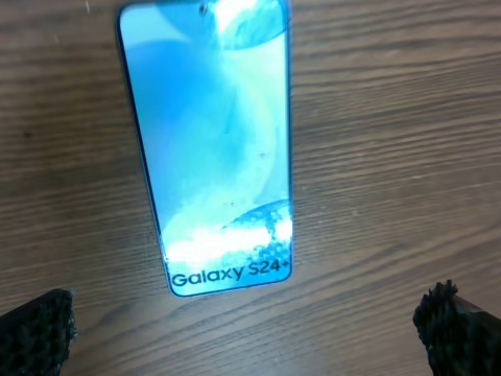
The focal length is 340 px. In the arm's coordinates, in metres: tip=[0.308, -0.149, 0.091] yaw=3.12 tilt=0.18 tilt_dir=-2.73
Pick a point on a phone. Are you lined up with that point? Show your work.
Phone: pixel (205, 48)
Spot straight below the gripper: (208, 190)
Gap right in the image ≈ 0.001 m
Gap up in the image ≈ 0.069 m
Image right, in the arm's axes = (cos(yaw), sin(yaw)) = (cos(3.12), sin(3.12)) = (-1.000, 0.022)
Image up, in the arm's axes = (-sin(yaw), cos(yaw)) = (-0.022, -1.000)
Move = gap right × image right + gap up × image up = 0.001 × (-1.000, 0.022) + 0.069 × (-0.022, -1.000) = (-0.003, -0.069) m
New position = tip + move = (0.308, -0.149) + (-0.003, -0.069) = (0.305, -0.218) m
Distance to move = √((-0.003)² + (-0.069)²) = 0.069 m
Lined up (within 0.02 m)? 0.069 ≥ 0.02, so no
